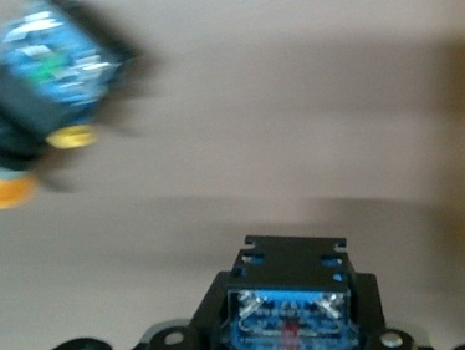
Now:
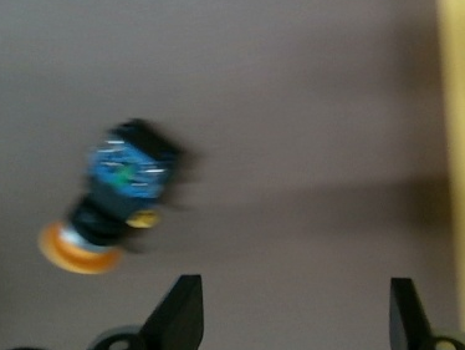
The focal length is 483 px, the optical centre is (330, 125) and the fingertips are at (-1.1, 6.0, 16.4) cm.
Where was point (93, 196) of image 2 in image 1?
[1, 95]
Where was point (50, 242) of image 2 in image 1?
out of view
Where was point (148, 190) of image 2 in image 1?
[84, 93]
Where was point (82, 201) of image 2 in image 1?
out of view
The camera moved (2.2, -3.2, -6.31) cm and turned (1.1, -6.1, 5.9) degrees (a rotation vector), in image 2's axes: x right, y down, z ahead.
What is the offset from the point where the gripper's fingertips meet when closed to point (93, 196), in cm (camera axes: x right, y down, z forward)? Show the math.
Match in image 1: (1, 95)
Lens distortion: small
With the camera's turn undone = (1, 95) rotated by (-1.1, 6.1, -5.9) degrees = (71, 135)
Parallax in y = 135 - 196 = -61 px
Pixels from centre = 135 - 125 = 10 px
Depth = (focal length * move down - pixels from centre * move ahead) / parallax = (483 * (-3.2) - 10 * (-6.31)) / (-61) = (-1545.6 - (-63.1)) / (-61) = -1482.5 / (-61) = 24.3 cm
Right of the camera = (x - centre x) * depth / focal length = (93 - 330) * 24.3 / 483 = -11.9 cm
Down from the camera = (y - centre y) * depth / focal length = (196 - 125) * 24.3 / 483 = 3.6 cm
Offset = (right, down, depth) - fingertips = (-11.9, 3.6, 24.3) - (-1.1, 6.0, 16.4) = (-10.8, -2.4, 7.9) cm
Between the fingers? no
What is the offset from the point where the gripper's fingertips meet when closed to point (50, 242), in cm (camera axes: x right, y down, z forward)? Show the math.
Match in image 1: out of view, so can't triangulate
Depth by eye ~ 24.9 cm
Right of the camera ~ -14.6 cm
Down from the camera ~ 6.1 cm
Offset = (right, down, depth) - fingertips = (-14.6, 6.1, 24.9) - (-1.1, 6.0, 16.4) = (-13.5, 0.1, 8.5) cm
Between the fingers? no
